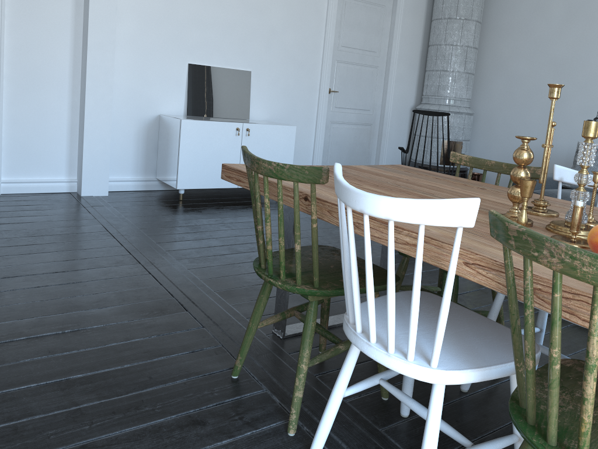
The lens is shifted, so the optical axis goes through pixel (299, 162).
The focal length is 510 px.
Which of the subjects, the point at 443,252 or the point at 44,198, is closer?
the point at 443,252

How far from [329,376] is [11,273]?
171 cm

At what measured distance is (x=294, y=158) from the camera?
5.85 m

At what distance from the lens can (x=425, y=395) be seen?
72.2 inches

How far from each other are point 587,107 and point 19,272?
17.9 feet

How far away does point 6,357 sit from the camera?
71.8 inches

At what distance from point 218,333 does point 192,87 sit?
10.7 ft

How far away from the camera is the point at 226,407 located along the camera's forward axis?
65.3 inches

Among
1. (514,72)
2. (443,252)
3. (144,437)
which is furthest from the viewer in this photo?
(514,72)

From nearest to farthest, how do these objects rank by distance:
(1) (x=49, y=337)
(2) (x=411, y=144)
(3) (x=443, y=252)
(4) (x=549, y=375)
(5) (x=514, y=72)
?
(4) (x=549, y=375)
(3) (x=443, y=252)
(1) (x=49, y=337)
(5) (x=514, y=72)
(2) (x=411, y=144)

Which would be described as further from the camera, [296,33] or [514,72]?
[514,72]

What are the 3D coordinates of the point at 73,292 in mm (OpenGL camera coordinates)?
(-1065, -610, -2426)

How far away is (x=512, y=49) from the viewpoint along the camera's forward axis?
6226 millimetres

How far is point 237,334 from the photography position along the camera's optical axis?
7.07 ft

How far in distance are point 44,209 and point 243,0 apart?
9.00 feet

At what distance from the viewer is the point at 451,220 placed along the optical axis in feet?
3.39

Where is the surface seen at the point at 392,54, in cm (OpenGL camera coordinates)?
(117, 135, -641)

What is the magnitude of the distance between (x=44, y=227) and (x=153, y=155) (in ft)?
5.27

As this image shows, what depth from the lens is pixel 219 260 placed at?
3.09 m

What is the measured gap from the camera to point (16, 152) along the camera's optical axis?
14.0 ft

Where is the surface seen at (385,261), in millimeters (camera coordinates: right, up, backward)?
(422, -476, -2502)

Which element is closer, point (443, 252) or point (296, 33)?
point (443, 252)

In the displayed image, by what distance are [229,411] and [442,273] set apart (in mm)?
1160
